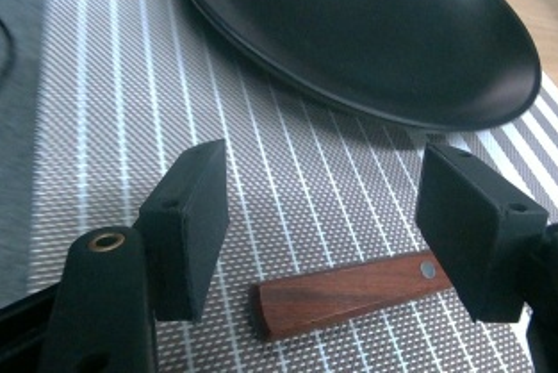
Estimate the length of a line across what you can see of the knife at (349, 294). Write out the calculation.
Actual size ≈ 1.5 cm
Edge pixels: (344, 266), (354, 315)
Size in pixels = √((354 − 344)² + (315 − 266)²) = 50 px
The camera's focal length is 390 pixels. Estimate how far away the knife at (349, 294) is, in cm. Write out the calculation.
Depth = focal length × actual size / size in pixels = 390 × 1.5 / 50 = 11.7 cm
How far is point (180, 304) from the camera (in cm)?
7.3
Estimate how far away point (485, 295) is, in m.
0.076
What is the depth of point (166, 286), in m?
0.072
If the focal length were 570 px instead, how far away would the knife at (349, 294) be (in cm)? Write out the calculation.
Depth = focal length × actual size / size in pixels = 570 × 1.5 / 50 = 17.1 cm
